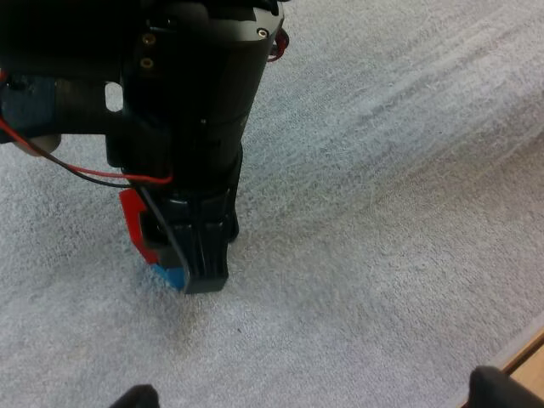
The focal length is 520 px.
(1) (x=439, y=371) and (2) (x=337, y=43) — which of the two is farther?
(2) (x=337, y=43)

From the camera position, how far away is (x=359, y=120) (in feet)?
1.18

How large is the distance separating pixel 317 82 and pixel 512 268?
18.2 centimetres

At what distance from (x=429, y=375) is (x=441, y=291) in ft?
0.16

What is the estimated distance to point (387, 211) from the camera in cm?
32.3

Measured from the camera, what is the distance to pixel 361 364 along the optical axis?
0.28m

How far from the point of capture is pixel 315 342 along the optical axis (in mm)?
284

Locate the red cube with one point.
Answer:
(130,223)

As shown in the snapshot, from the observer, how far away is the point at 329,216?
322mm

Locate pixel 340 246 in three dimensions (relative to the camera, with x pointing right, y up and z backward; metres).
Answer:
(0.035, -0.020, -0.312)

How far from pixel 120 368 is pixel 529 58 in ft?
1.14

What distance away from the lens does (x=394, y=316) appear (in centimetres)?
29.1

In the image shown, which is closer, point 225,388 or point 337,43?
point 225,388

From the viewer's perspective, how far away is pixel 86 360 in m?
0.29

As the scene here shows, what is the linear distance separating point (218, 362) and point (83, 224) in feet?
0.40

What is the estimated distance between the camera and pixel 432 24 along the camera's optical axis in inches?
15.80

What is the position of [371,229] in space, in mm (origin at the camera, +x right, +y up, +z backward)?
(54, -10, -317)

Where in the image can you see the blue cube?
(169, 275)
